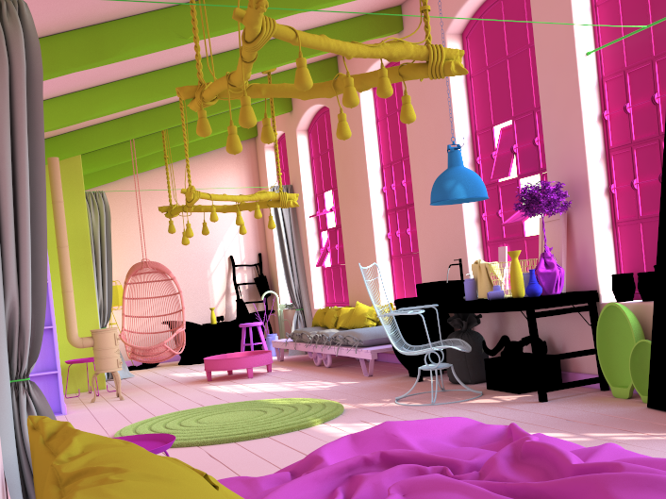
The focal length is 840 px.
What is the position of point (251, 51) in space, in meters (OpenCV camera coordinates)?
(-0.43, -1.05, 4.54)

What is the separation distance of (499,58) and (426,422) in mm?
5496

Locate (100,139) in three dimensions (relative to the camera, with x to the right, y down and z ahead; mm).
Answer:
(-2793, -1321, 10288)

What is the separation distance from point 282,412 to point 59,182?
4328 mm

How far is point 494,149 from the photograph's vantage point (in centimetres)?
837

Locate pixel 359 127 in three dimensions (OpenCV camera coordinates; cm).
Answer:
(35, -157, 1094)

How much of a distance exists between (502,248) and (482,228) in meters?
0.42

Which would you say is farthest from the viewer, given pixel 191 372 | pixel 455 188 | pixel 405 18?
pixel 191 372

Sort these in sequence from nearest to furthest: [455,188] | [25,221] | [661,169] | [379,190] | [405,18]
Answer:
[25,221]
[661,169]
[455,188]
[405,18]
[379,190]

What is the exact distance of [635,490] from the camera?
2.32m

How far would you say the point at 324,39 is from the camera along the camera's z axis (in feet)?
15.5

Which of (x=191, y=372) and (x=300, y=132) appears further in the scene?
(x=300, y=132)

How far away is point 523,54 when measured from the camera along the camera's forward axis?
308 inches

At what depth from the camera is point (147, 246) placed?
47.8 feet

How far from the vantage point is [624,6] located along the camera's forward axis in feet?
21.4

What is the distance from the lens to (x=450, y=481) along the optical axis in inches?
102

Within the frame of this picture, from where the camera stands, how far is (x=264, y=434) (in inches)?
242

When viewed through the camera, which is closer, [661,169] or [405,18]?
[661,169]

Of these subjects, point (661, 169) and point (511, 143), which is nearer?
point (661, 169)

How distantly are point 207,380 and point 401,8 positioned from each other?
16.8 feet

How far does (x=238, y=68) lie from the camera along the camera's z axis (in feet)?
16.3

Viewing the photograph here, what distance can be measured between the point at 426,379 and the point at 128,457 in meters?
6.87

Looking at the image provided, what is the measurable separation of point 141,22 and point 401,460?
15.1 feet
